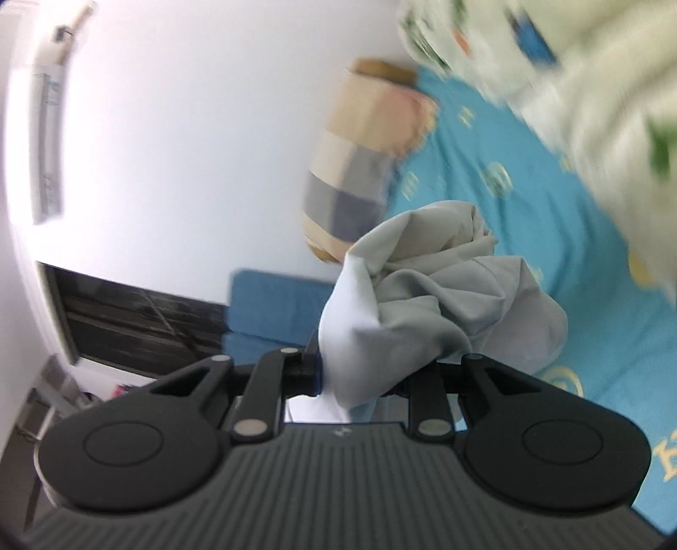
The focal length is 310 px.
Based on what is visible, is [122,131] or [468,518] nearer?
[468,518]

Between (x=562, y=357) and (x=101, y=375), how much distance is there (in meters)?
2.871

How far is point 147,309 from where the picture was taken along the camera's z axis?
1.748m

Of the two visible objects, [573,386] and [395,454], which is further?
[573,386]

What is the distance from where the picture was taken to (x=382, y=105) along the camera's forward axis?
2.972ft

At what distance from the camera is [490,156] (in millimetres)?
538

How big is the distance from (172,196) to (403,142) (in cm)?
101.3

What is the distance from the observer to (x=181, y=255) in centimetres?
141.3

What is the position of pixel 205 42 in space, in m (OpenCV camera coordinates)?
(-0.533, -0.860, 0.899)

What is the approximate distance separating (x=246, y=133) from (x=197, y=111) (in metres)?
0.229

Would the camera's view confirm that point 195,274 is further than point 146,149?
Yes

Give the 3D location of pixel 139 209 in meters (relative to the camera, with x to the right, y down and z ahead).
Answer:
(-0.969, -0.264, 1.249)

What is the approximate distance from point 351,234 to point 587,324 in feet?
2.835

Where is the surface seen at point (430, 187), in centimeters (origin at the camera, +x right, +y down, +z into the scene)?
(21.9, -19.7, 76.0)

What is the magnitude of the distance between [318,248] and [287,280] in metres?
0.286

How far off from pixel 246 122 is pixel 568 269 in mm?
1175

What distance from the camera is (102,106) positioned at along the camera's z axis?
94.4 cm

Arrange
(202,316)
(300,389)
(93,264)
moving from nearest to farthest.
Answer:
(300,389) → (93,264) → (202,316)

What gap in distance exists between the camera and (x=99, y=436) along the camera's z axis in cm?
4.4

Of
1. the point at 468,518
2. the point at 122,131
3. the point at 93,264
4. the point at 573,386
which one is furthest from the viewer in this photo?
the point at 93,264

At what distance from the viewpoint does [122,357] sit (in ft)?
6.304

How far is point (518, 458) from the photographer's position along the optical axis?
1.76 inches

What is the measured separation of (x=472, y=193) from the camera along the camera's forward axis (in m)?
0.583
